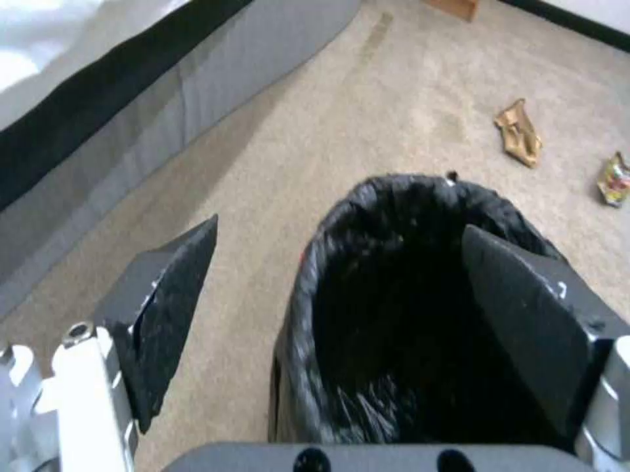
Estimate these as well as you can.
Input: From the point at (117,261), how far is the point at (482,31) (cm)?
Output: About 135.4 cm
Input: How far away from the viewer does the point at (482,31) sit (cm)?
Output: About 122.8 cm
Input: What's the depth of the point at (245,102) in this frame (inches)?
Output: About 29.9 in
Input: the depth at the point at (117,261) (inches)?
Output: About 20.1 in
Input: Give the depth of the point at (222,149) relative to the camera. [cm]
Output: About 67.8 cm
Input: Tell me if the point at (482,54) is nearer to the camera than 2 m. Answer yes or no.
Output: Yes
